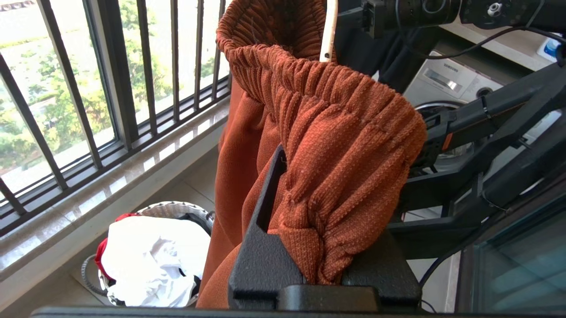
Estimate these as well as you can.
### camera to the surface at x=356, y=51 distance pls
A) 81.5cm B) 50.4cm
A

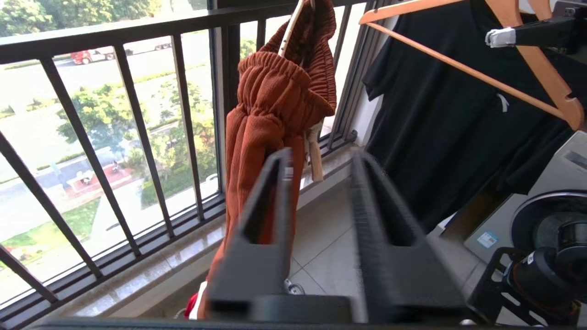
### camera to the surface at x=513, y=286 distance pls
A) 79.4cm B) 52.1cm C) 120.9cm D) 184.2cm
B

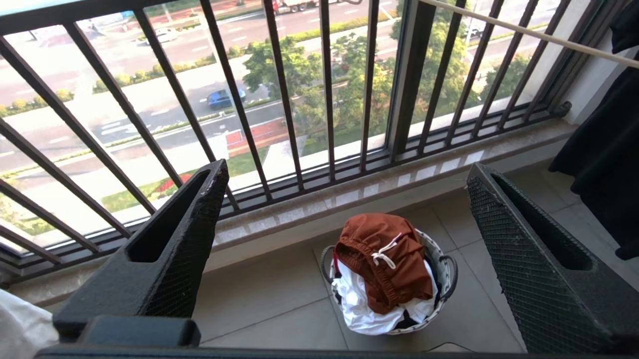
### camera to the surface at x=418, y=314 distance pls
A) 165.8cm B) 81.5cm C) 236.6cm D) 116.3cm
B

